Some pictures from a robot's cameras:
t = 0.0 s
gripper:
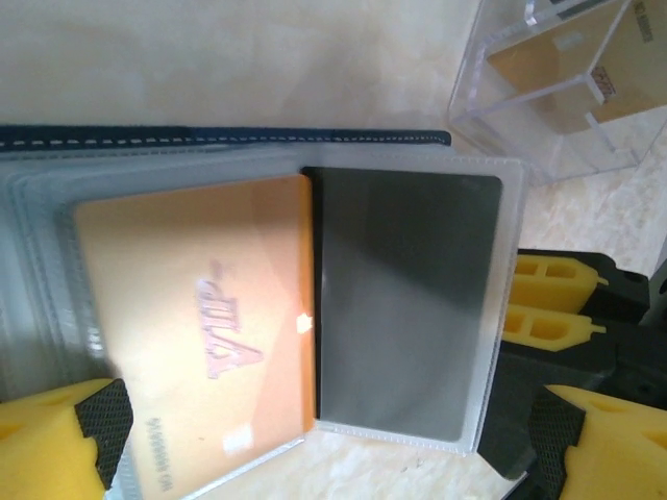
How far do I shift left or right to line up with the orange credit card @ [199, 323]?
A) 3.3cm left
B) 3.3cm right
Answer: A) 3.3cm left
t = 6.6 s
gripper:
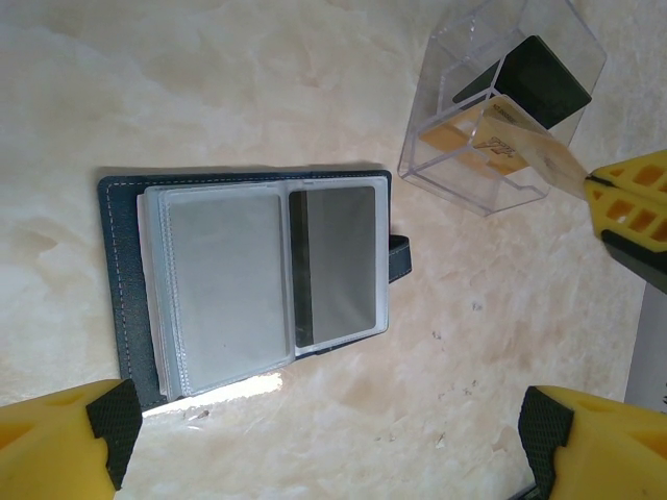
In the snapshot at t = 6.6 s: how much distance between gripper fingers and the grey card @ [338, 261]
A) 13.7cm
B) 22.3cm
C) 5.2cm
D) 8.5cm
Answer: A) 13.7cm
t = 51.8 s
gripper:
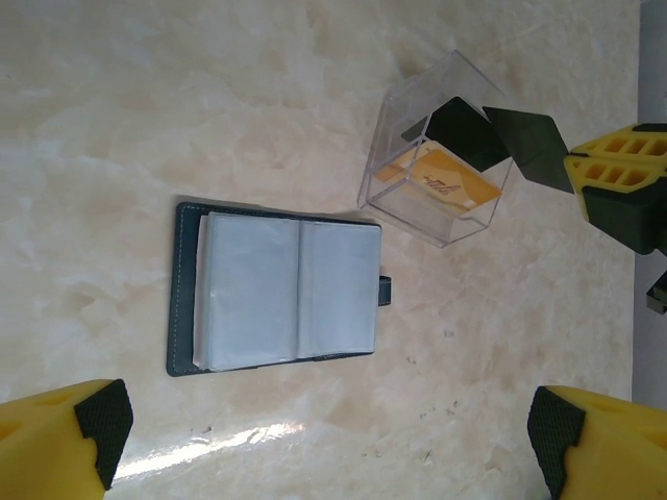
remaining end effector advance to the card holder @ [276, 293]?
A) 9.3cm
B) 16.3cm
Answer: B) 16.3cm
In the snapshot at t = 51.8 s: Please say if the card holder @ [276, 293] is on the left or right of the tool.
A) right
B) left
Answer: B) left
